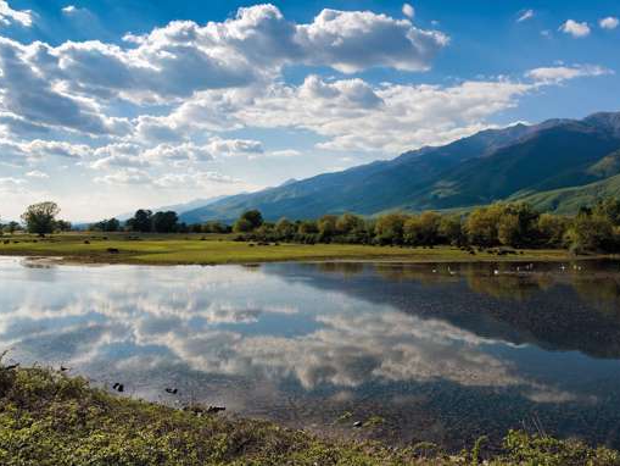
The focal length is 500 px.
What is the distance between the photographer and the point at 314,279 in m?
76.8

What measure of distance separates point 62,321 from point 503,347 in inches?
1401

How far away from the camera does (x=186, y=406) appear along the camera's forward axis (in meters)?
22.4

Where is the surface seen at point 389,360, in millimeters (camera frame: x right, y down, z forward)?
(4963, 7957, 30940)

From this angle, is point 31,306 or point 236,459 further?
point 31,306

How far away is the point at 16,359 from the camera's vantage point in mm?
31637

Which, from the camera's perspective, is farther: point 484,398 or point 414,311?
point 414,311

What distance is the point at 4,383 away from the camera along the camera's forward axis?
22002mm

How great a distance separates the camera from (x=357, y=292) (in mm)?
62997

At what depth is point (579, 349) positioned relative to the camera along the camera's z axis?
34.0 metres

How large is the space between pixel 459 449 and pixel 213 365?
640 inches

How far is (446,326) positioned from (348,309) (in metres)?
11.4

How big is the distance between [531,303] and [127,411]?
46522 millimetres

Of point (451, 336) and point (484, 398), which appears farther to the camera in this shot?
point (451, 336)

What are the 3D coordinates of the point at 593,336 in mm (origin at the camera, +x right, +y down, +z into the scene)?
(22467, 8180, 38075)

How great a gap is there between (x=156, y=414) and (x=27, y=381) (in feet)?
20.2

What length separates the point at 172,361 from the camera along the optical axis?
30934 millimetres

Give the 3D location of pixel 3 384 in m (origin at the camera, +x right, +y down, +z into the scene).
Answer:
(-12.74, 6.34, 21.94)

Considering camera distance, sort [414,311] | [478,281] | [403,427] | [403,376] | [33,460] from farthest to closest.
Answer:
[478,281] > [414,311] > [403,376] > [403,427] > [33,460]

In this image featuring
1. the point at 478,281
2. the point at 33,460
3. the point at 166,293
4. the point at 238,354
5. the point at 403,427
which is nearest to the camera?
the point at 33,460

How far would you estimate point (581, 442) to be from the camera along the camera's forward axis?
18.5 meters

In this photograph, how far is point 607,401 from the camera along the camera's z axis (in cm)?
2351

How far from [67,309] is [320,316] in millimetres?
24117
